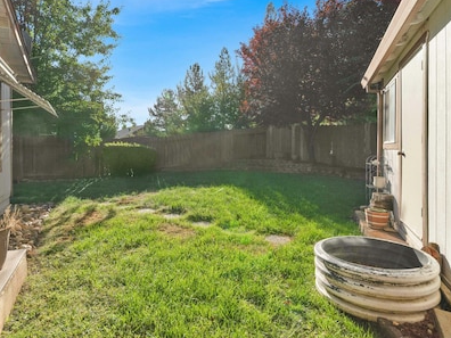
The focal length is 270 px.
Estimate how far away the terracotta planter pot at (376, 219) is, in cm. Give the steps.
Edge pixels: (365, 218), (390, 218)
Actual size ≈ 32.8 cm
Apparent size = 390 - 365 = 25 px
Depth = focal length * actual size / apparent size = 270 * 32.8 / 25 = 354.2 cm
